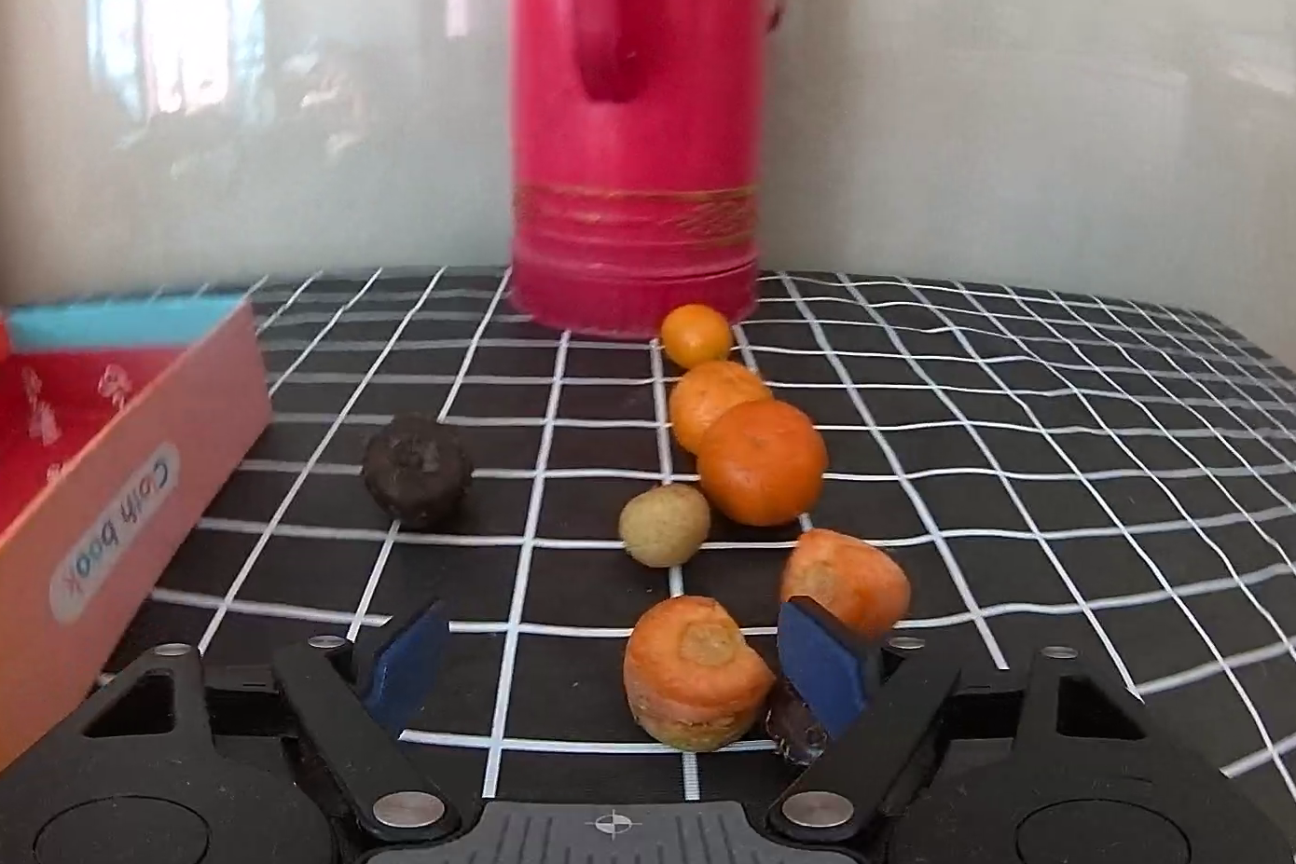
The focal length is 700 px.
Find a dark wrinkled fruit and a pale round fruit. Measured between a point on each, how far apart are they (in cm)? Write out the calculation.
Dark wrinkled fruit: at (416, 468), depth ~ 21.8 cm
Pale round fruit: at (663, 522), depth ~ 19.9 cm
Gap across the image ~ 7.9 cm
Depth gap = 21.8 - 19.9 = 1.9 cm
Straight-line distance = sqrt(gap across the image**2 + depth gap**2) = sqrt(7.9**2 + 1.9**2) = 8.1 cm
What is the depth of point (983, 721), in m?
0.079
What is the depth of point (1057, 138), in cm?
42.5
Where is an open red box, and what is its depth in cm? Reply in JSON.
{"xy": [55, 486], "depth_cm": 13.8}
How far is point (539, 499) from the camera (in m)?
0.238
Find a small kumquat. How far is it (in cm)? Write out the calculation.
Location: (696, 333)
Opposite edges: (660, 345), (729, 325)
Apparent size = sqrt((729 - 660)**2 + (345 - 325)**2) = 72 px
Physical size ~ 3.3 cm
Depth = focal length * physical size / apparent size = 700 * 3.3 / 72 = 32.1 cm
